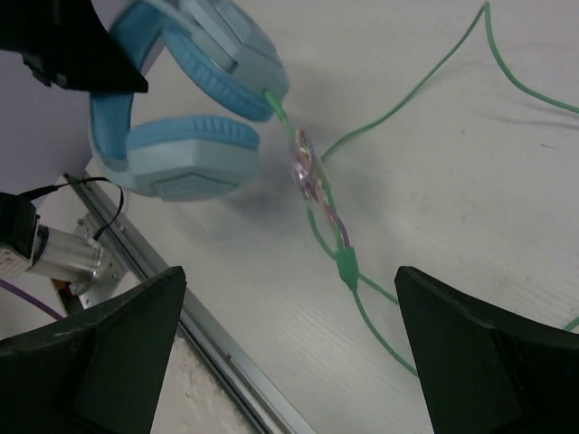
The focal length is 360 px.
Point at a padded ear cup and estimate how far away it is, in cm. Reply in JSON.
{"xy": [248, 104], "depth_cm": 25.9}
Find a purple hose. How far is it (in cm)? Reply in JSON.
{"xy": [47, 309], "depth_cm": 40.3}
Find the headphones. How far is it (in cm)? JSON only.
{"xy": [187, 158], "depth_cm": 24.2}
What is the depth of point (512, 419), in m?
0.073
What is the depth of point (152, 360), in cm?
11.5
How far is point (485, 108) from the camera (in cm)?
28.8
